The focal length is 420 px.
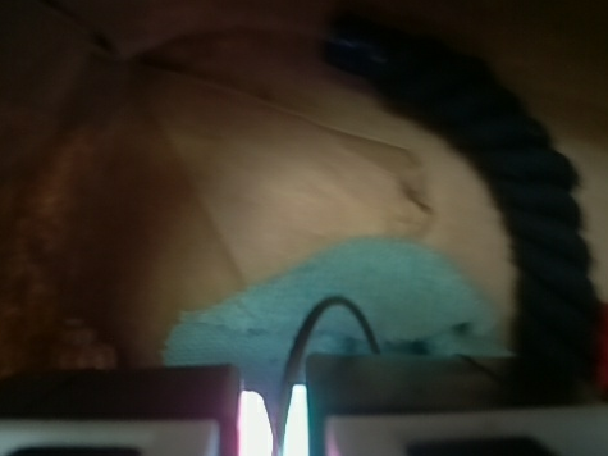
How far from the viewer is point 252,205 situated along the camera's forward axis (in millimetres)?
119

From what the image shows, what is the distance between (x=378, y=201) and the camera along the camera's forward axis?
117mm

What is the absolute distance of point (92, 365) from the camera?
99 mm

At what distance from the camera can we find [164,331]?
0.120m

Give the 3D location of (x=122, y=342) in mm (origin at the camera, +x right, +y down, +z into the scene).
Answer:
(-54, 35, 121)

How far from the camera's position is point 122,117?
0.119 meters

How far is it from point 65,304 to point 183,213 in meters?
0.047

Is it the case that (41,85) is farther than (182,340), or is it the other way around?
(182,340)

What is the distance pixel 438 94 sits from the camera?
0.102 m

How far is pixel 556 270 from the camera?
0.106 metres

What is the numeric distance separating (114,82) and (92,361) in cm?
7.7

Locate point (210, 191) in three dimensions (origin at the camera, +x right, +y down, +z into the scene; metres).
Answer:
(-0.026, -0.010, 0.119)

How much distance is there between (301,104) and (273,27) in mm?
20

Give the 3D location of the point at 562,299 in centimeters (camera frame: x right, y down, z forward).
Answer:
(6.3, 1.7, 10.5)

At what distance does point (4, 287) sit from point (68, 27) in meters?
0.073

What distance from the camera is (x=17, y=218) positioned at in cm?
10.6

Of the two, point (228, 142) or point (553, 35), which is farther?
point (228, 142)

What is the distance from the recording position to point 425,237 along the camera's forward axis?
11.9 cm

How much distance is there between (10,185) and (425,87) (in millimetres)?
105

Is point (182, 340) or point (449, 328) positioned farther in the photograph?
point (182, 340)

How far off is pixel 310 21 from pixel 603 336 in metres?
0.105
